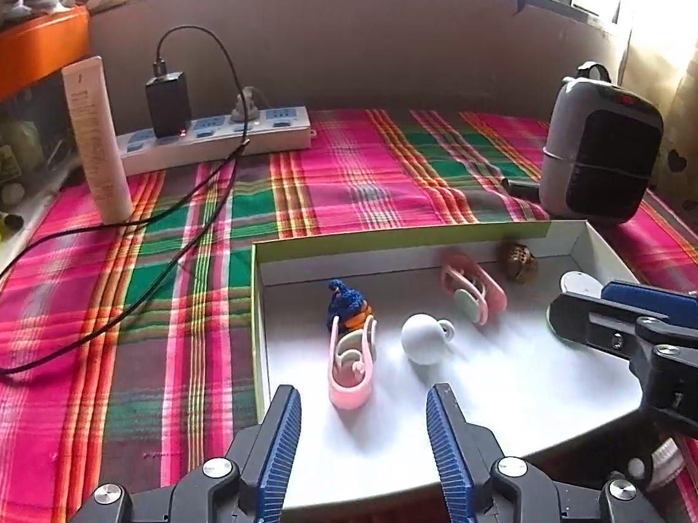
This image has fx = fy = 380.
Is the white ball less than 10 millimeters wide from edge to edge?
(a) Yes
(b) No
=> (b) No
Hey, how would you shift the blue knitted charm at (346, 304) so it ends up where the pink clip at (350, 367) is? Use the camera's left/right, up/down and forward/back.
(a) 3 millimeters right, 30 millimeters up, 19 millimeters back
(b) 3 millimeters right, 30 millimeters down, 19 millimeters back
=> (b) 3 millimeters right, 30 millimeters down, 19 millimeters back
